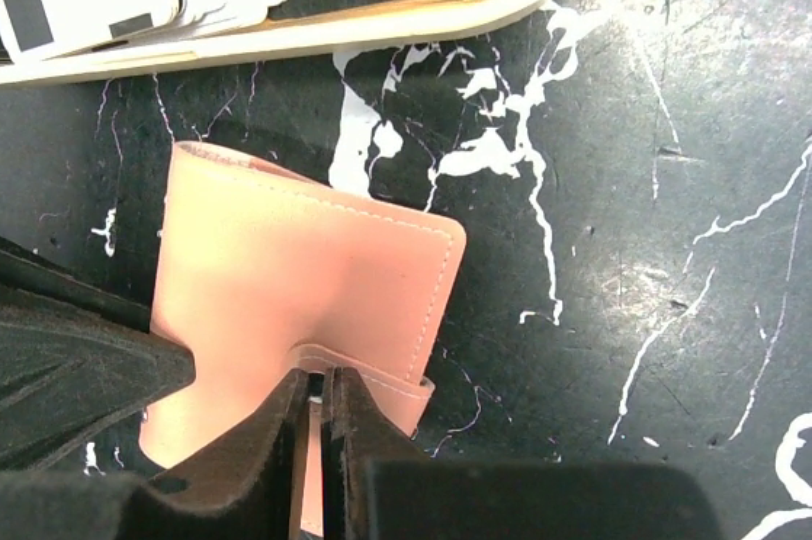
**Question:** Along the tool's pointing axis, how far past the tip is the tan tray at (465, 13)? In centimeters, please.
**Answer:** Around 1.0 centimetres forward.

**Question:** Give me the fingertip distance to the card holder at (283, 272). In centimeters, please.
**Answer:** 2.9 centimetres.

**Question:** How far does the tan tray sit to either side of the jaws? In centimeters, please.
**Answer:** Something like 2.7 centimetres right.

